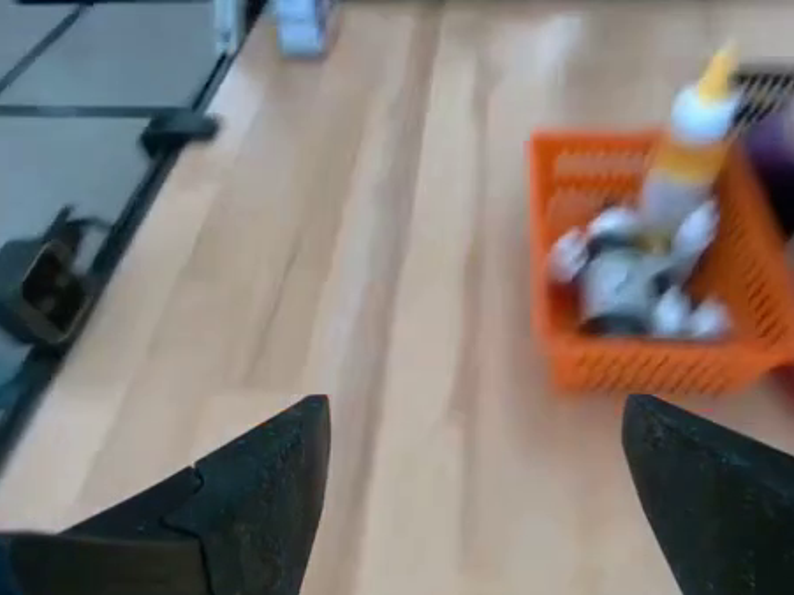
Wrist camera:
Judging from the image, the yellow squeeze bottle seen at (689, 155) is about 99 mm long.
The breadth of the yellow squeeze bottle seen at (689, 155) is about 31 mm.
The estimated depth of the yellow squeeze bottle seen at (689, 155) from the camera is 279 mm.
